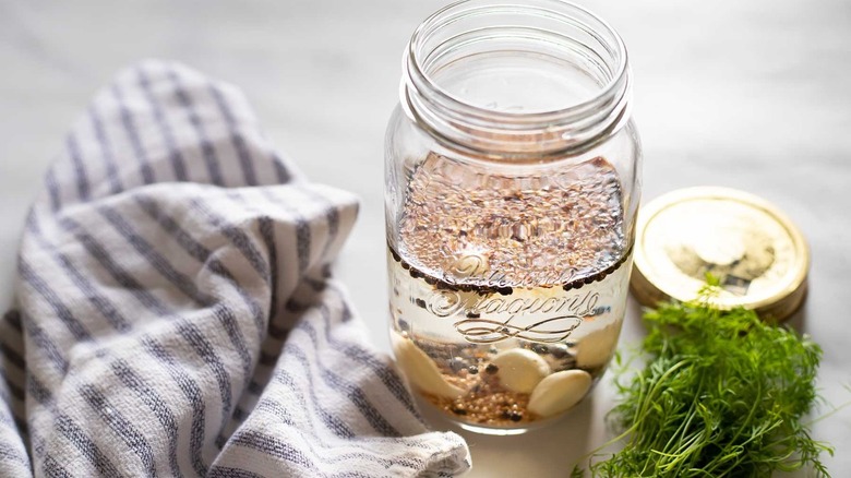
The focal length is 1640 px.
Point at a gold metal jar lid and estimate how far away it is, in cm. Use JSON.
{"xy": [720, 252], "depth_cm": 67.2}
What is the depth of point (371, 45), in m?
0.800
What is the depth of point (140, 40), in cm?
80.4
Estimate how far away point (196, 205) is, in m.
0.663
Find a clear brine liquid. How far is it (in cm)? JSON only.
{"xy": [507, 288], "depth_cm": 57.6}
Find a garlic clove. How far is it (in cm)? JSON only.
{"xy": [422, 370], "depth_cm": 61.5}
